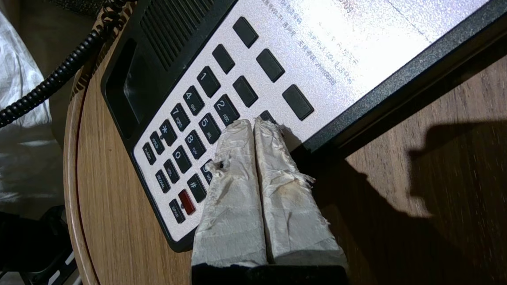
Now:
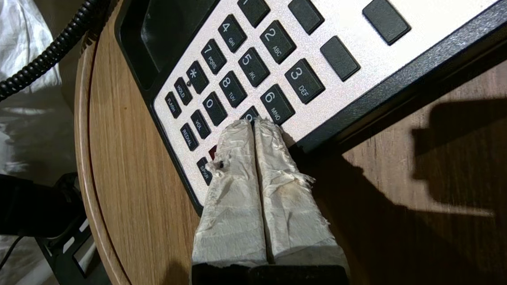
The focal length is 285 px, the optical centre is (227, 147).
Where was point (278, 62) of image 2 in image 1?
[229, 126]
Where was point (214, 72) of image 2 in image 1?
[181, 130]
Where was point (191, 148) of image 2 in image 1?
[164, 191]
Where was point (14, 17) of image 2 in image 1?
[10, 63]
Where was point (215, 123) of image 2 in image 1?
[183, 171]
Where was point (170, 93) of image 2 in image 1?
[147, 144]
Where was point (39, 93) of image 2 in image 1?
[30, 130]
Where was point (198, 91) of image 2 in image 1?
[169, 144]
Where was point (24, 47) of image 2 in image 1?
[17, 89]
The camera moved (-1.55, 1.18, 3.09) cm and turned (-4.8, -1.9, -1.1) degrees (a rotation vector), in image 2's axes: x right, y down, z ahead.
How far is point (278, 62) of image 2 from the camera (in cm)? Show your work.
Match in image 1: (229, 126)
Lens distortion: small
Without the rotation = (229, 126) rotated by (4.8, 1.9, 1.1) degrees = (239, 102)
Parallax in y = 102 - 62 = 40 px
Pixels from centre = 102 - 147 = -45 px
Depth = (focal length × move down - pixels from centre × move ahead) / parallax = (285 × 1.18 - (-45) × 3.09) / 40 = (336.3 - (-139.05)) / 40 = 475.35 / 40 = 11.9 cm
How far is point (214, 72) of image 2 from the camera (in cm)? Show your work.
Match in image 1: (181, 130)
Lens distortion: small
Without the rotation = (181, 130) rotated by (4.8, 1.9, 1.1) degrees = (191, 105)
Parallax in y = 105 - 72 = 33 px
Pixels from centre = 105 - 147 = -42 px
Depth = (focal length × move down - pixels from centre × move ahead) / parallax = (285 × 1.18 - (-42) × 3.09) / 33 = (336.3 - (-129.78)) / 33 = 466.08 / 33 = 14.1 cm
